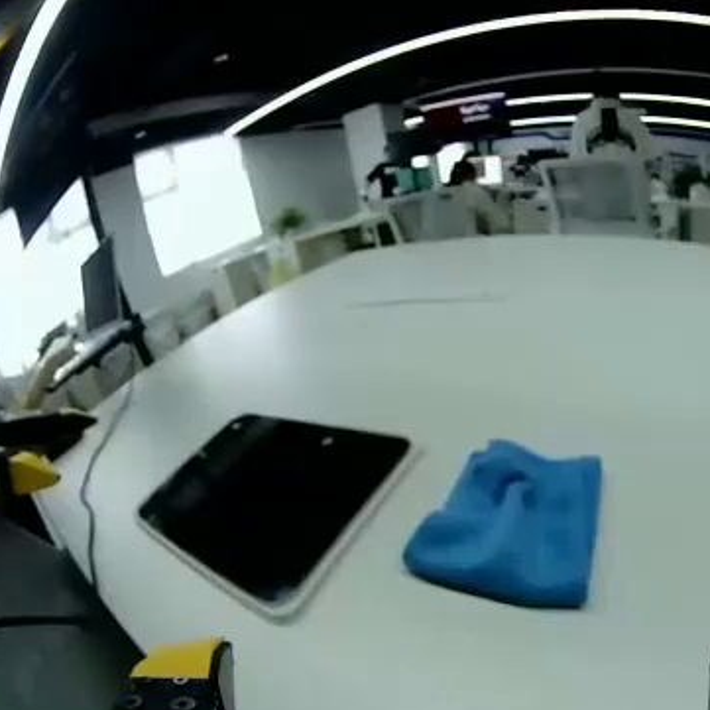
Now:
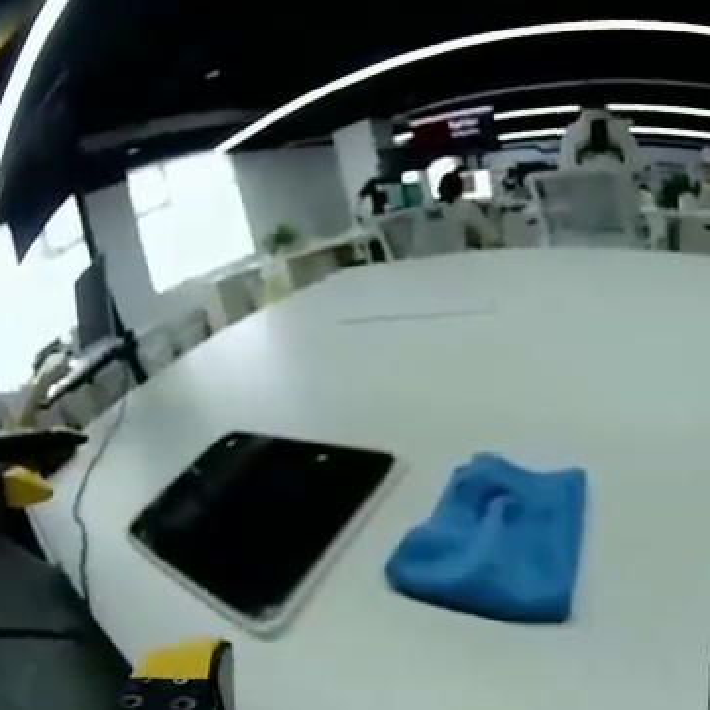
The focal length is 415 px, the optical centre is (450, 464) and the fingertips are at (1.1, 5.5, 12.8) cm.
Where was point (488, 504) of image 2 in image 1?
[506, 490]
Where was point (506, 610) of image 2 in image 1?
[522, 596]
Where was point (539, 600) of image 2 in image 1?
[555, 587]
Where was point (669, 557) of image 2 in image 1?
[681, 548]
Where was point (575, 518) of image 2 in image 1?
[591, 506]
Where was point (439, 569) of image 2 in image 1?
[456, 553]
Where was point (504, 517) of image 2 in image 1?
[522, 503]
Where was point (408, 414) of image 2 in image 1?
[420, 395]
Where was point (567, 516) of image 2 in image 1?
[583, 504]
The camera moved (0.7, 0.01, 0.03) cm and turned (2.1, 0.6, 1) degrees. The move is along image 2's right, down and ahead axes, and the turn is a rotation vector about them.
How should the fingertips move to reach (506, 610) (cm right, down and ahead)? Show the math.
In image 1: (522, 596)
Lens distortion: small
With the camera's turn undone = (522, 596) rotated by (-2.1, -0.6, -1) degrees = (521, 611)
Shift in x = 521 - 506 = 15 px
Pixels from centre = 521 - 450 = 71 px
Depth = (focal length · move right - pixels from centre · move ahead) / shift = (415 · 0.7 - 71 · 0.03) / 15 = (290.5 - 2.13) / 15 = 288.37 / 15 = 19.2 cm
Right of the camera ≈ 2.7 cm
Down from the camera ≈ 7.1 cm
From the fingertips = (right, down, depth) - fingertips = (2.7, 7.1, 19.2) - (1.1, 5.5, 12.8) = (1.6, 1.6, 6.4) cm
Between the fingers? no
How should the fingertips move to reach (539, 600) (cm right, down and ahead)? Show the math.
In image 1: (555, 587)
Lens distortion: small
With the camera's turn undone = (555, 587) rotated by (-2.1, -0.6, -1) degrees = (554, 602)
Shift in x = 554 - 539 = 15 px
Pixels from centre = 554 - 450 = 104 px
Depth = (focal length · move right - pixels from centre · move ahead) / shift = (415 · 0.7 - 104 · 0.03) / 15 = (290.5 - 3.12) / 15 = 287.38 / 15 = 19.2 cm
Right of the camera ≈ 4.3 cm
Down from the camera ≈ 6.6 cm
From the fingertips = (right, down, depth) - fingertips = (4.3, 6.6, 19.2) - (1.1, 5.5, 12.8) = (3.2, 1.1, 6.4) cm
Between the fingers? no
